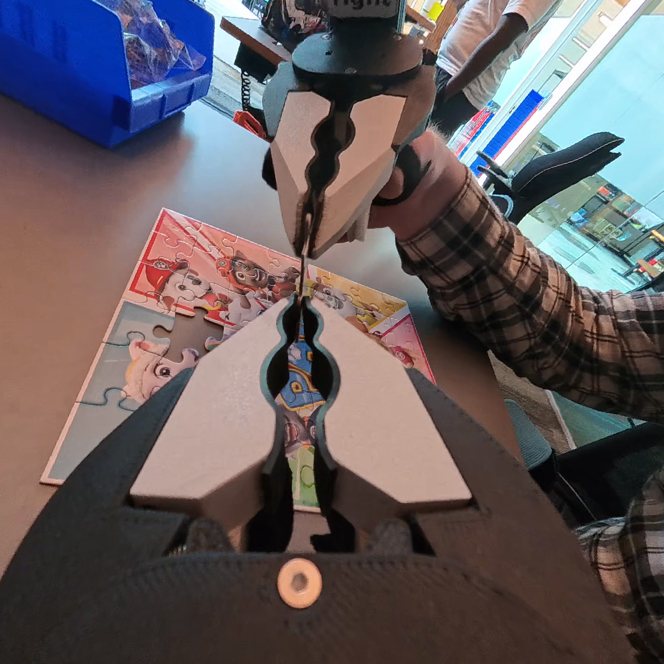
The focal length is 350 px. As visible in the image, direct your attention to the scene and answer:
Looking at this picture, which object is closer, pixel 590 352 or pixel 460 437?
pixel 460 437

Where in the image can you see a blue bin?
(40, 21)

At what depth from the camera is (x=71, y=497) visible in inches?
2.35

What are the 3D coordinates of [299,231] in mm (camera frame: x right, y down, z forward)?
(-15, -43, 151)

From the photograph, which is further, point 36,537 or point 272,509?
point 272,509

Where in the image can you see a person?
[505,7]

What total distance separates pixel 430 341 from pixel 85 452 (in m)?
0.32

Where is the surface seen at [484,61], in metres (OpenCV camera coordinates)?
(0.629, -1.133, 1.566)

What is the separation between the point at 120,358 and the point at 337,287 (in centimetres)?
21.5

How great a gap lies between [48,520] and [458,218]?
32.5cm

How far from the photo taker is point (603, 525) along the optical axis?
0.41m

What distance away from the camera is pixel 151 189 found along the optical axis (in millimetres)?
301

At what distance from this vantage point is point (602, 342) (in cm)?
39.4

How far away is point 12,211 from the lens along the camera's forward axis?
0.21 m

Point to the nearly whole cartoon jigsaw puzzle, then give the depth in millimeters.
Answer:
(172,281), 245 millimeters

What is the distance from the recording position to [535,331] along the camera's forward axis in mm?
383

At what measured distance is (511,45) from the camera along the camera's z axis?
61.14 inches

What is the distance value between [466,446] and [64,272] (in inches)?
9.37

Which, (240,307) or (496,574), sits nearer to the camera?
(496,574)

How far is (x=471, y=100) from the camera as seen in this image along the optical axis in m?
1.74
